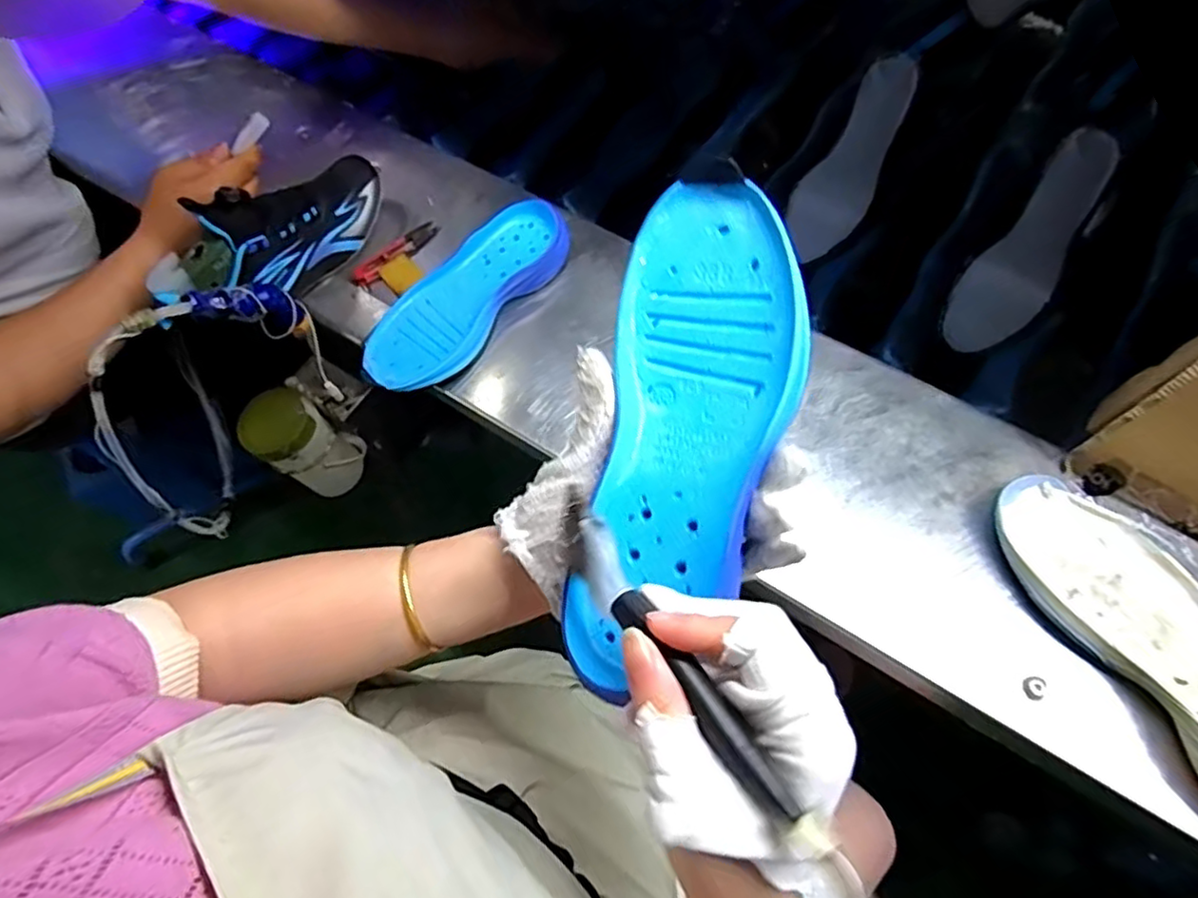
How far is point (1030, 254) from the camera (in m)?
0.63
